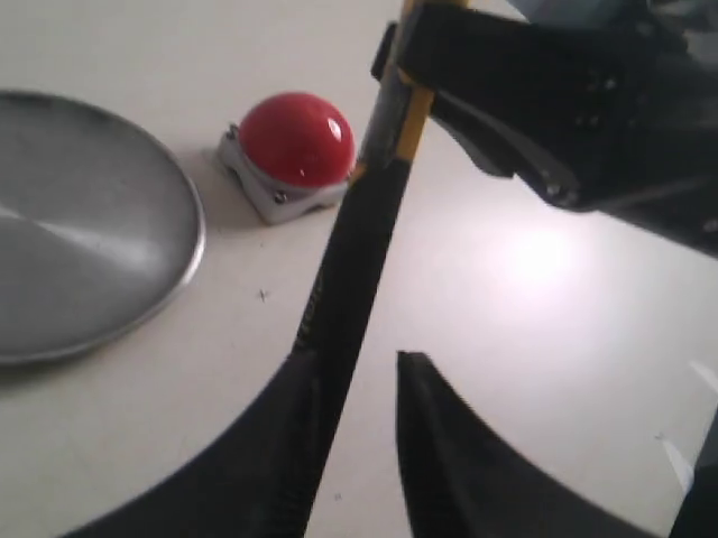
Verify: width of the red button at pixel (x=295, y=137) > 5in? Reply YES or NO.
NO
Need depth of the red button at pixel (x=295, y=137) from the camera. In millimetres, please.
Roughly 397mm from the viewpoint.
